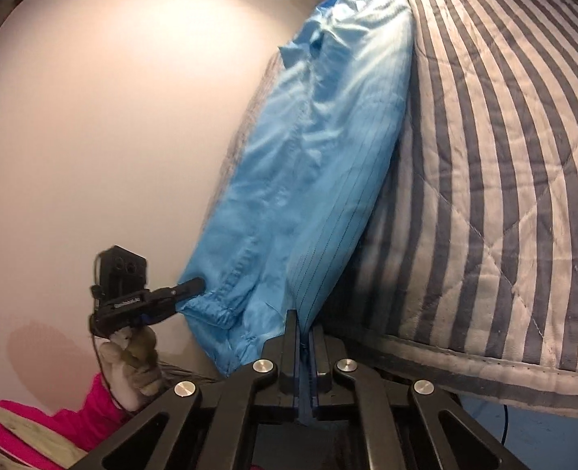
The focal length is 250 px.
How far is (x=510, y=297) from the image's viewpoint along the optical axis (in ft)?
0.233

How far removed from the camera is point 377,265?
0.145m

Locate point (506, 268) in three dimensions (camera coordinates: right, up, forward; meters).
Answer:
(0.092, -0.013, 0.076)

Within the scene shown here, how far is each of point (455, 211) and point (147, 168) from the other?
585 millimetres

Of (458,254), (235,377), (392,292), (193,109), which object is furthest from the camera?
(193,109)

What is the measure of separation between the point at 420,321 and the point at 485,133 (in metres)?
0.108

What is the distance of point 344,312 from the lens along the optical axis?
6.15 inches

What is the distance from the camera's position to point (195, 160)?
562mm

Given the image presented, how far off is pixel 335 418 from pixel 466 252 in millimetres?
90

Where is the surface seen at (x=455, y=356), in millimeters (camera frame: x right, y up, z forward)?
(75, -54, 85)

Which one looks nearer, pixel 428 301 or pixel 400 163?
pixel 428 301

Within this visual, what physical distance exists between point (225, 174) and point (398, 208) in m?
0.463

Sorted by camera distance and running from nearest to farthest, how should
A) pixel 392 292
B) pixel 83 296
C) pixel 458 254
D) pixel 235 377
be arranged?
pixel 235 377
pixel 458 254
pixel 392 292
pixel 83 296

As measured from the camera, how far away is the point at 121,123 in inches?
18.12

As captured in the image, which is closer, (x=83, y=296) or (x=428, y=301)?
(x=428, y=301)

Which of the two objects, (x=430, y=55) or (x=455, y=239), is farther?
(x=430, y=55)

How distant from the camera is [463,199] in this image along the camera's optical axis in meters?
0.103

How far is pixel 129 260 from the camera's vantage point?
0.923 ft

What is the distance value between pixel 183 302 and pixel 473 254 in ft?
0.831

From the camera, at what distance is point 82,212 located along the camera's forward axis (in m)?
0.410

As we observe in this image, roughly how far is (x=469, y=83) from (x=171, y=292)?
0.308 meters

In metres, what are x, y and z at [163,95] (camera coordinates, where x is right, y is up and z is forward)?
(-0.323, 0.361, 0.516)

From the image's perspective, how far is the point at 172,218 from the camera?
0.528 meters
